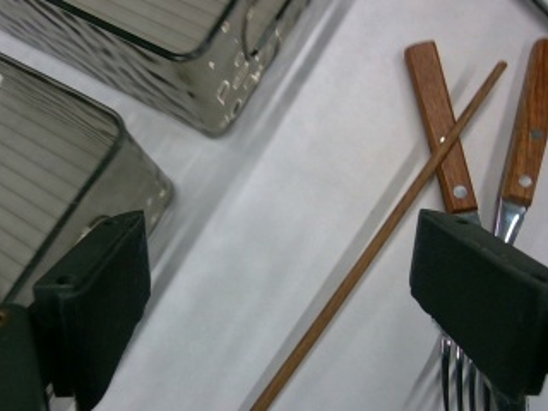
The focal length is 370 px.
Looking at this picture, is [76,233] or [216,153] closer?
[76,233]

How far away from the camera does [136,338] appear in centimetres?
18.5

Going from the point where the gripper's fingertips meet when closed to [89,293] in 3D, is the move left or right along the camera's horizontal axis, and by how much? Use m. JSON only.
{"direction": "left", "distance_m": 0.035}

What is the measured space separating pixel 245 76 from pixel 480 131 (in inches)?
5.11

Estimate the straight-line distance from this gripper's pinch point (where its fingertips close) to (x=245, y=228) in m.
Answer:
0.086

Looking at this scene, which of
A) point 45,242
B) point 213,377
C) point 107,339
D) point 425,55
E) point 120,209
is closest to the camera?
point 107,339

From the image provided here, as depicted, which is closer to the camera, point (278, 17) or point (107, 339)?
point (107, 339)

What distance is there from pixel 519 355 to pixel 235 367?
13.7cm

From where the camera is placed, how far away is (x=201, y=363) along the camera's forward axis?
0.181 meters

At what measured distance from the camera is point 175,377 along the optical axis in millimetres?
180

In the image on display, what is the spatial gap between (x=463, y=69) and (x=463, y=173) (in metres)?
0.069

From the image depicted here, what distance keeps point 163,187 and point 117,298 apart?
11.4cm

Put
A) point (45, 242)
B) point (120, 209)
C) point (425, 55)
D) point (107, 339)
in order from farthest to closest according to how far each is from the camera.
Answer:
point (425, 55)
point (120, 209)
point (45, 242)
point (107, 339)

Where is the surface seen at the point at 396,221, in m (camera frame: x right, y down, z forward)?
(0.062, 0.008, 0.195)

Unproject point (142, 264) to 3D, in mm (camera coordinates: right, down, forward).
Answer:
(-32, 15, 90)

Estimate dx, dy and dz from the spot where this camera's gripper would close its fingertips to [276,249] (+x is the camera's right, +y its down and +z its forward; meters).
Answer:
(-0.002, 0.015, 0.081)

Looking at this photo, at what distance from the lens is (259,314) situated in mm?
187

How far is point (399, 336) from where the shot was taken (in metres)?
0.182

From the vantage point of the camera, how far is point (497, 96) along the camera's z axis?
21.2 cm

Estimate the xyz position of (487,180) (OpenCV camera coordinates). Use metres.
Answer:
(0.111, -0.013, 0.200)

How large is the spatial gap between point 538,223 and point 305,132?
126 mm

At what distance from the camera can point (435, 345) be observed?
0.180 meters

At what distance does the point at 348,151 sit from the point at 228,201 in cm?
7.1

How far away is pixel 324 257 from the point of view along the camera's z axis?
0.633ft

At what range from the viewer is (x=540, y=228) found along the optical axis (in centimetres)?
19.2

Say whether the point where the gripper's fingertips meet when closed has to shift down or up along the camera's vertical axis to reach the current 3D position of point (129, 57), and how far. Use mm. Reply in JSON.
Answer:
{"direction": "up", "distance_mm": 73}

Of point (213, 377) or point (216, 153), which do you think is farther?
point (216, 153)
